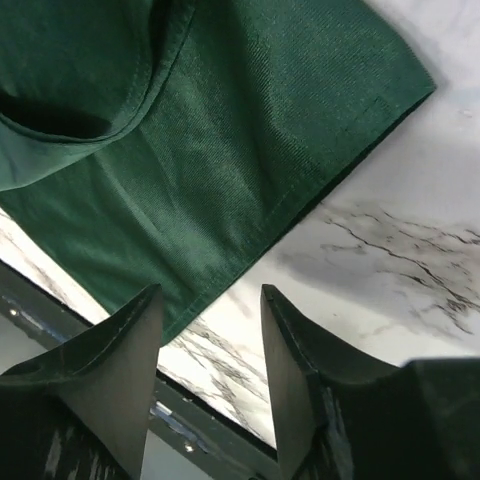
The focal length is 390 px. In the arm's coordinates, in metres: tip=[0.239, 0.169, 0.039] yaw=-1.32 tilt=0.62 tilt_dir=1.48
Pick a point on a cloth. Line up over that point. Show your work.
Cloth: pixel (167, 134)
Where the gripper would land: (244, 258)
Error right in the image ≈ -0.034 m
Error up in the image ≈ 0.048 m
Image right, in the arm's axes = (cos(yaw), sin(yaw)) = (cos(-1.32), sin(-1.32)) = (0.248, -0.969)
Image up, in the arm's axes = (-sin(yaw), cos(yaw)) = (0.969, 0.248)
Move = error right × image right + error up × image up = -0.034 × (0.248, -0.969) + 0.048 × (0.969, 0.248) = (0.038, 0.045) m
Target = tip + move = (0.239, 0.169) + (0.038, 0.045) = (0.277, 0.214) m
Length of the move = √(0.038² + 0.045²) = 0.059 m
Lined up before the move (within 0.02 m)? 0.059 ≥ 0.02, so no
